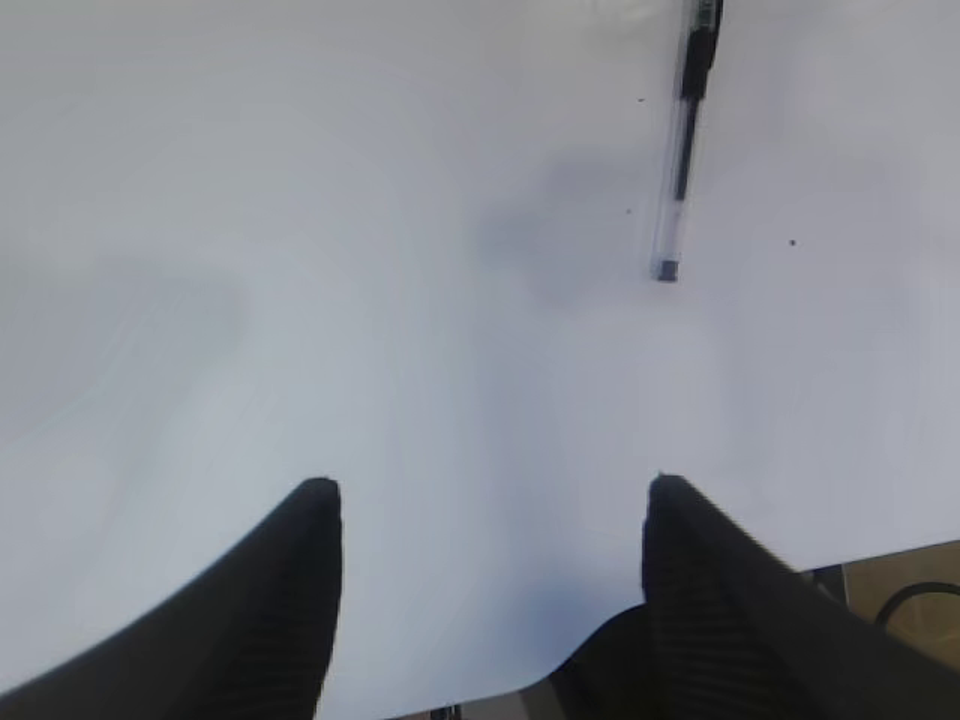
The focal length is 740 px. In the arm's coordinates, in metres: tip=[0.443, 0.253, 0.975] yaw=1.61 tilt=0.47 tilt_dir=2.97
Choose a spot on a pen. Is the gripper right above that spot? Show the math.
Pen: at (671, 209)
Going straight down, the gripper lands at: (440, 450)
Offset right in the image: about 0.103 m
Offset up in the image: about 0.108 m
Image right, in the arm's axes = (cos(yaw), sin(yaw)) = (cos(1.61), sin(1.61)) = (-0.039, 0.999)
Image up, in the arm's axes = (-sin(yaw), cos(yaw)) = (-0.999, -0.039)
Move = offset right * image right + offset up * image up = 0.103 * (-0.039, 0.999) + 0.108 * (-0.999, -0.039) = (-0.112, 0.099) m
Goal = tip + move = (0.443, 0.253) + (-0.112, 0.099) = (0.331, 0.352) m
Distance to move = sqrt((-0.112)^2 + 0.099^2) = 0.149 m
Lined up (within 0.02 m)? 0.149 >= 0.02, so no
